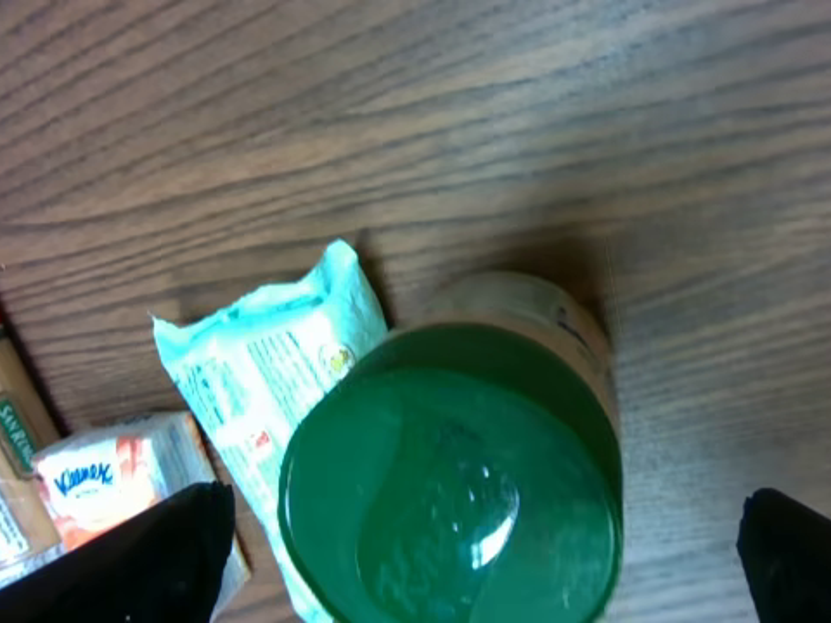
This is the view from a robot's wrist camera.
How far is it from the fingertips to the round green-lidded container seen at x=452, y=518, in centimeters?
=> 1.0cm
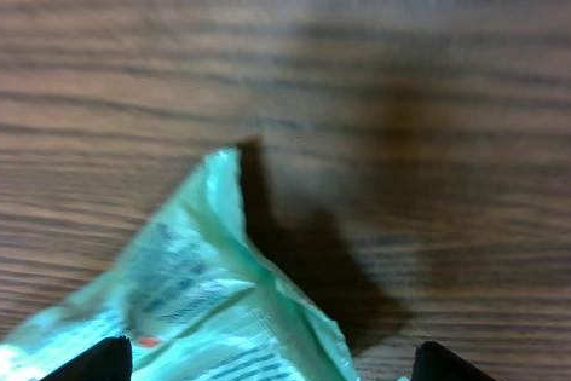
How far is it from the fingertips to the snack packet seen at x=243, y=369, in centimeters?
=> 1.9cm
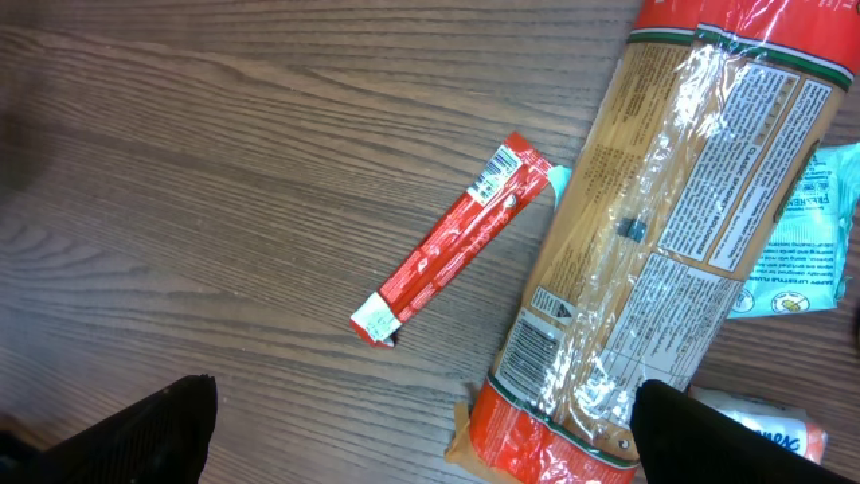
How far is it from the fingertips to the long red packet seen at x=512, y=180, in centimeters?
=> 16.7cm
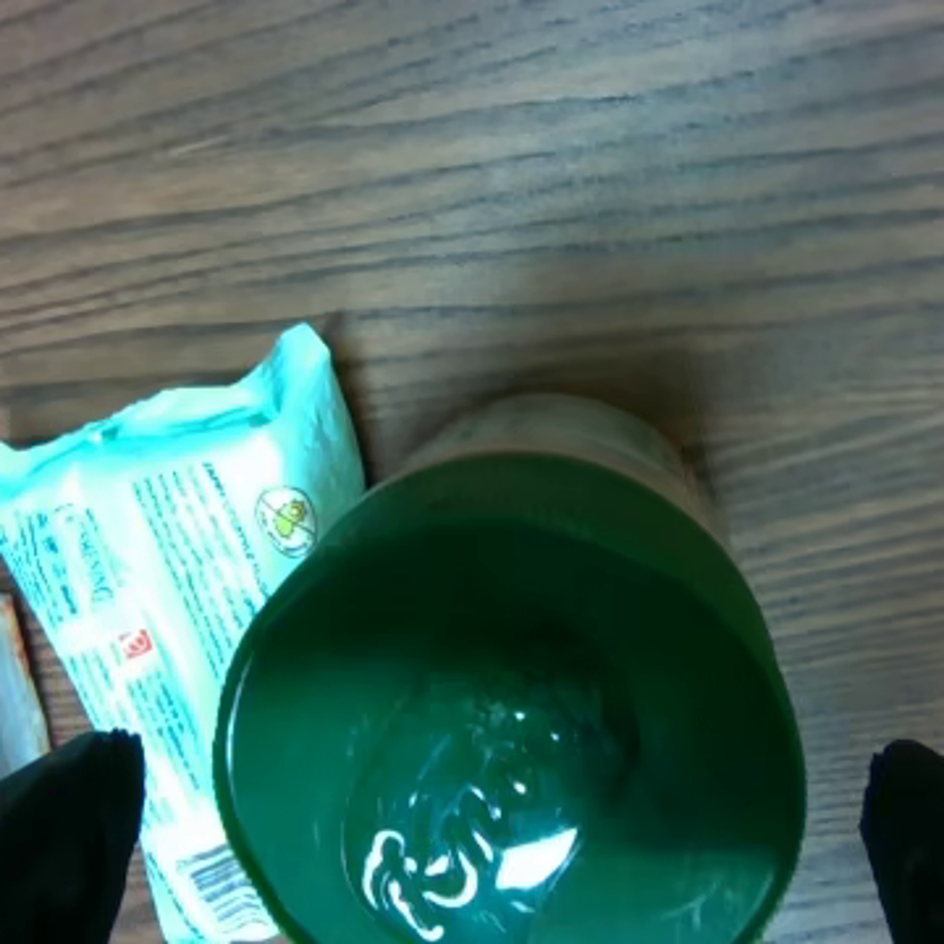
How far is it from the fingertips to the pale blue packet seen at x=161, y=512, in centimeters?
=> 9.1cm
